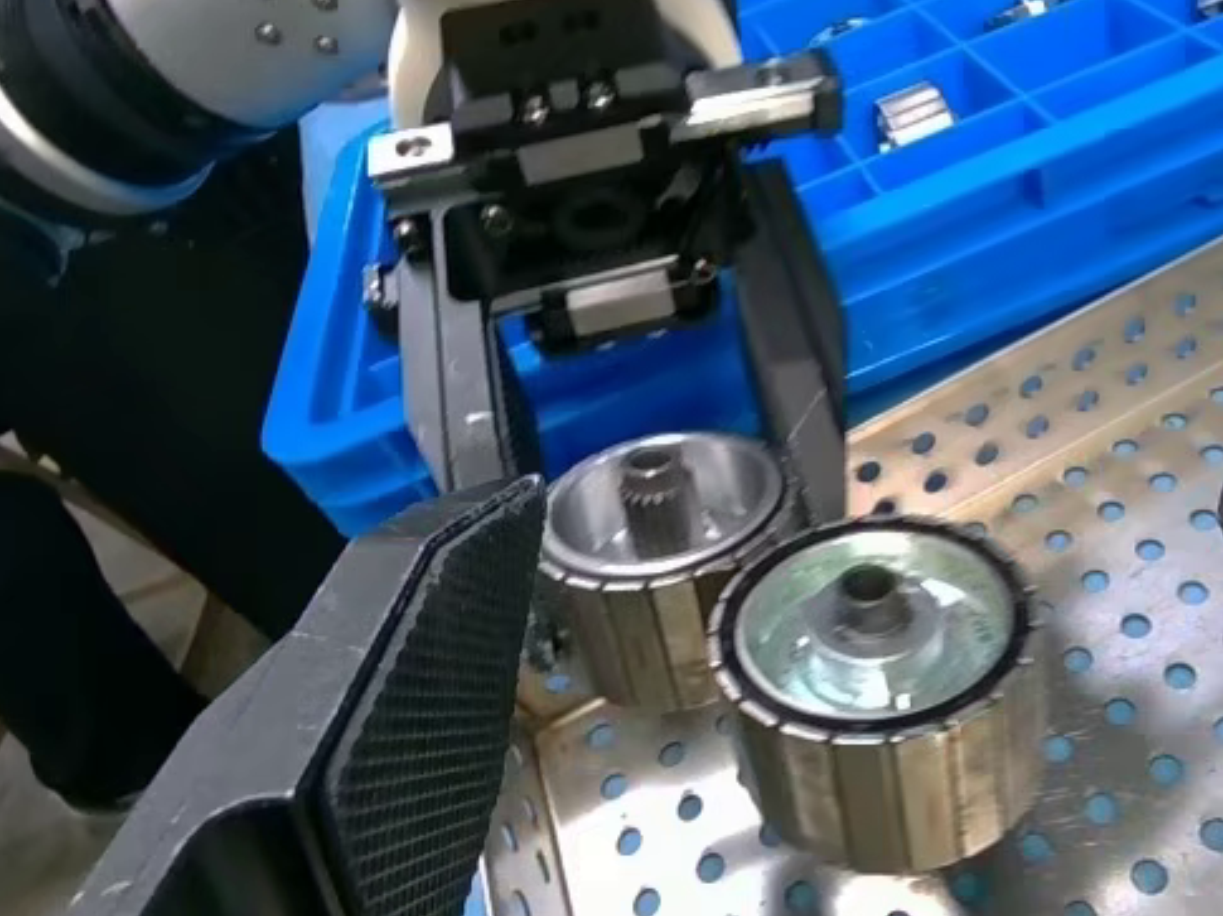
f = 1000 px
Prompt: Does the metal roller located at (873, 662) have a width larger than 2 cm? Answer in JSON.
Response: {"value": true}

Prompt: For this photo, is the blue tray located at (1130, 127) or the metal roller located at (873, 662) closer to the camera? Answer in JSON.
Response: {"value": "metal roller"}

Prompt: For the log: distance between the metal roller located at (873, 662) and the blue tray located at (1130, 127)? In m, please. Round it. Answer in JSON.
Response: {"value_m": 0.18}

